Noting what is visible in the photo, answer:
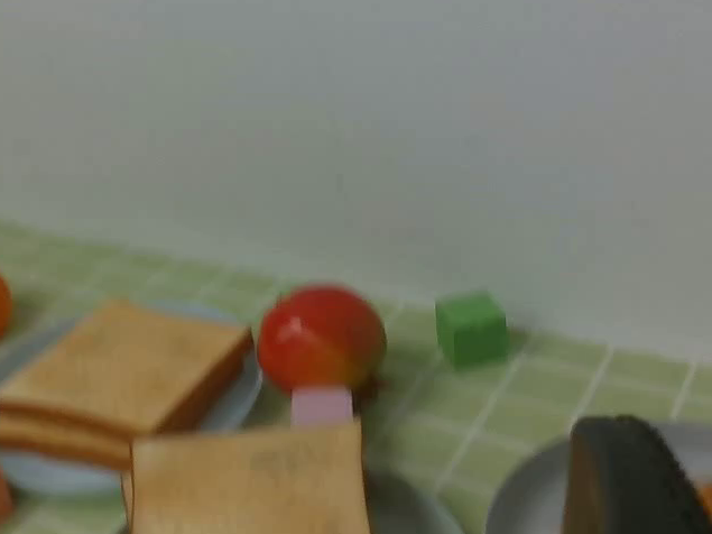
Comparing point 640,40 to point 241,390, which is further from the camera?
point 241,390

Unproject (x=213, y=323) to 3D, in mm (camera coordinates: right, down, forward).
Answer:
(-93, 37, 660)

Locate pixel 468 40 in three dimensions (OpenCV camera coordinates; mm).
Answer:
(65, -132, 598)

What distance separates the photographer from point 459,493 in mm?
569

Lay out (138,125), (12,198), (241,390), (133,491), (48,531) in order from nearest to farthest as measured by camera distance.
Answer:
1. (133,491)
2. (48,531)
3. (241,390)
4. (138,125)
5. (12,198)

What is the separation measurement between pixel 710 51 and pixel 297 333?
272 millimetres

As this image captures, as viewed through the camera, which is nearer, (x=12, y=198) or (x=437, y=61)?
(x=437, y=61)

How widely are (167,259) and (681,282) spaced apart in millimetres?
399

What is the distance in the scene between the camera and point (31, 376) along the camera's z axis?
24.39 inches

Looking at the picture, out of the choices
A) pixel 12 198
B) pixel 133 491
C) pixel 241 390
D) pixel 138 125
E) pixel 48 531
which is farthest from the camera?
pixel 12 198

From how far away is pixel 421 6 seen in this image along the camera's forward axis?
1.961ft

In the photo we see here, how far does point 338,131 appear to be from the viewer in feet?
2.206

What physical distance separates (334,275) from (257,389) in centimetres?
13.7

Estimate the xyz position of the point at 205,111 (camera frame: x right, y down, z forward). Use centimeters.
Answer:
(-10.6, -11.0, 71.2)

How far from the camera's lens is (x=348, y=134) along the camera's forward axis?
67.0 cm

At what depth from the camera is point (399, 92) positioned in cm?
63.6

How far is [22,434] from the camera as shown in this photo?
59.8 centimetres

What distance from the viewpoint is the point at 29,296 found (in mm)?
788

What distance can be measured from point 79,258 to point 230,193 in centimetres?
17.6

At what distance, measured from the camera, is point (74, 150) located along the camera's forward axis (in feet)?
2.602

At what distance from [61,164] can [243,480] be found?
0.402 m

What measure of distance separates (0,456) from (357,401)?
0.222 metres

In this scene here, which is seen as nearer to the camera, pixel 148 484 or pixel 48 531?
pixel 148 484
